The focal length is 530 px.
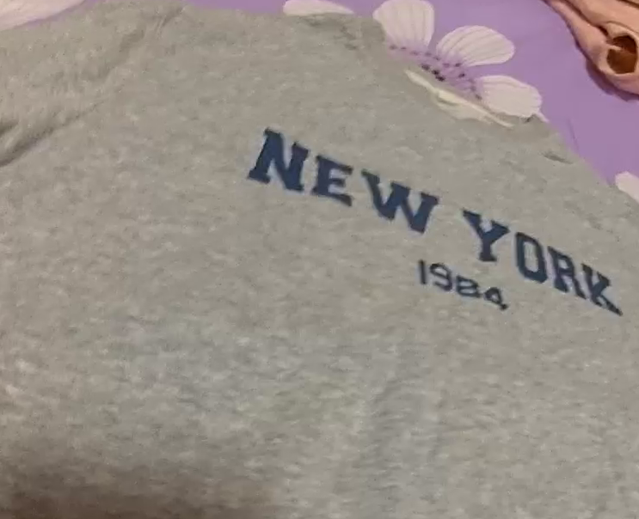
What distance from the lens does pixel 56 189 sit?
7.34 inches

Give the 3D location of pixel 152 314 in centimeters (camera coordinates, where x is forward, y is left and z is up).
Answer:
(16.8, 5.5, -1.6)

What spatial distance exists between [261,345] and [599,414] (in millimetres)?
162

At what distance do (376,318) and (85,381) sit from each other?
0.110 meters

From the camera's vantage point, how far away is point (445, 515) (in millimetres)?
158

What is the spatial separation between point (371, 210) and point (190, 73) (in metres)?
0.120

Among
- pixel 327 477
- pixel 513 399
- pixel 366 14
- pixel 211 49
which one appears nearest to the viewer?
pixel 327 477

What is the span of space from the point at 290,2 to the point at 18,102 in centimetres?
24.3

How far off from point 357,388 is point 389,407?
0.013 m

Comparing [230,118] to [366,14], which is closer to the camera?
[230,118]

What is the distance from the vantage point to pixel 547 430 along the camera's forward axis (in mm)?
201

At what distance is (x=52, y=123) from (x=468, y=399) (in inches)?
8.13

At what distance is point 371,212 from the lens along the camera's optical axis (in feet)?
0.802

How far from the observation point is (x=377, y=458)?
0.537 feet

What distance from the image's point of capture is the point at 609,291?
0.285 meters

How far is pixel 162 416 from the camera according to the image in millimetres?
148

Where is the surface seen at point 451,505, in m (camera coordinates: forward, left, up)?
(0.162, -0.045, -0.083)

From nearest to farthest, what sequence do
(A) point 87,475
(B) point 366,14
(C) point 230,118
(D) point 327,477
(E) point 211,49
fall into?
(A) point 87,475, (D) point 327,477, (C) point 230,118, (E) point 211,49, (B) point 366,14

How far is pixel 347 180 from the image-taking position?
10.03 inches

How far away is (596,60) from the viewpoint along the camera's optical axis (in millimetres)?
461

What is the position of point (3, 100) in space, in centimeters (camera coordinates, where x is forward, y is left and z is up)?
(19.0, 13.1, 7.6)

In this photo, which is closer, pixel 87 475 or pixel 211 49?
pixel 87 475

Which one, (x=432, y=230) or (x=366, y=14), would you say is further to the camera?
(x=366, y=14)
